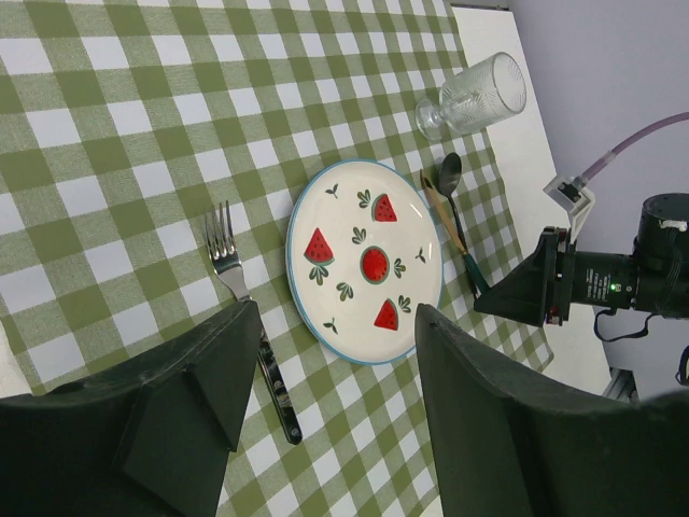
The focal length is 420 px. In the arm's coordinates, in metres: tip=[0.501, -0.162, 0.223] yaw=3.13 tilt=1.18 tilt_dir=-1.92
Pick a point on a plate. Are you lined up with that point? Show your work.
Plate: pixel (364, 261)
Spot straight below the gripper: (168, 321)
Error right in the picture ≈ 0.185 m
Error up in the picture ≈ 0.066 m
Picture right, in the arm's axes = (cos(yaw), sin(yaw)) = (cos(3.13), sin(3.13)) = (-1.000, 0.012)
Picture up, in the arm's axes = (-sin(yaw), cos(yaw)) = (-0.012, -1.000)
Move = error right * picture right + error up * picture up = 0.185 * (-1.000, 0.012) + 0.066 * (-0.012, -1.000) = (-0.186, -0.064) m
Target = tip + move = (0.501, -0.162) + (-0.186, -0.064) = (0.315, -0.226) m
Length of the move = sqrt((-0.186)^2 + (-0.064)^2) = 0.197 m
Lined up (within 0.02 m)? 0.197 >= 0.02, so no
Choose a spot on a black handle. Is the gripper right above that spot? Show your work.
Black handle: pixel (266, 358)
Spot straight below the gripper: (168, 321)
Error right in the picture ≈ 0.078 m
Error up in the picture ≈ -0.028 m
Picture right, in the arm's axes = (cos(yaw), sin(yaw)) = (cos(3.13), sin(3.13)) = (-1.000, 0.012)
Picture up, in the arm's axes = (-sin(yaw), cos(yaw)) = (-0.012, -1.000)
Move = error right * picture right + error up * picture up = 0.078 * (-1.000, 0.012) + (-0.028) * (-0.012, -1.000) = (-0.078, 0.029) m
Target = tip + move = (0.501, -0.162) + (-0.078, 0.029) = (0.423, -0.133) m
Length of the move = sqrt((-0.078)^2 + 0.029^2) = 0.083 m
Lined up (within 0.02 m)? 0.083 >= 0.02, so no
